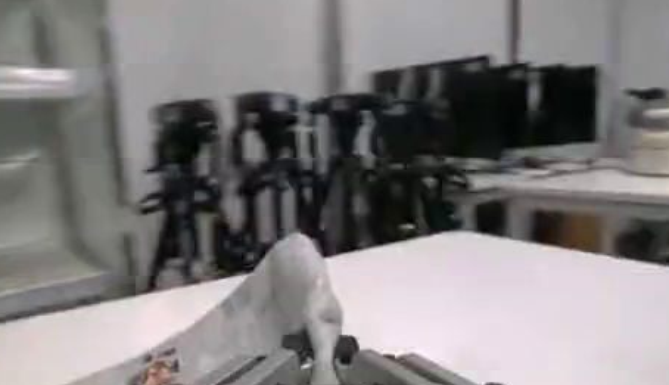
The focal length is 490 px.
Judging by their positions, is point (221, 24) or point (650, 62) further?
point (650, 62)

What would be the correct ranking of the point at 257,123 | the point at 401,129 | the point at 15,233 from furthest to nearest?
1. the point at 401,129
2. the point at 257,123
3. the point at 15,233

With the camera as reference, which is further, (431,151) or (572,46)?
(572,46)

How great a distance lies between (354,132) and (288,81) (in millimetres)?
517

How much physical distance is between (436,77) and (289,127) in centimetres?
76.5

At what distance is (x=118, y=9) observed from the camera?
4.721ft

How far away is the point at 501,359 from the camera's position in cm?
38.9

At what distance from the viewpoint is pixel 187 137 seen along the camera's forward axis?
108.8 cm

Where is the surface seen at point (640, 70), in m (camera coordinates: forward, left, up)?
(3.221, -1.875, 0.747)

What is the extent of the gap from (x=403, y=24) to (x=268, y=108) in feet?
3.914

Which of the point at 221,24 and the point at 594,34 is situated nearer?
the point at 221,24

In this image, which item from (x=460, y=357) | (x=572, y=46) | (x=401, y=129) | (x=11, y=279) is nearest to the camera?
(x=460, y=357)

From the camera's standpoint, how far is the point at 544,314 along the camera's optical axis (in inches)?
18.77

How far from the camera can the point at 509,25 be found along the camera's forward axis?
2.753 metres

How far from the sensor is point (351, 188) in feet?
4.788

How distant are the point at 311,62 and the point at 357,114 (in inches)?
23.09

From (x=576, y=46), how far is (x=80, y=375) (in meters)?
3.105

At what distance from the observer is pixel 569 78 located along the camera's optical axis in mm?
1971

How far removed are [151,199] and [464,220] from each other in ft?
3.272

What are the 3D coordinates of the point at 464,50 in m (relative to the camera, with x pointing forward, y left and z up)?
(2.536, -0.641, 0.700)

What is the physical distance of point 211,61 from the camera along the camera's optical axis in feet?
5.422

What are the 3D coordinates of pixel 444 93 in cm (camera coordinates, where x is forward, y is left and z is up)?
(183.5, -39.3, 35.5)

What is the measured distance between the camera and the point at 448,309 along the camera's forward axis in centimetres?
49.9
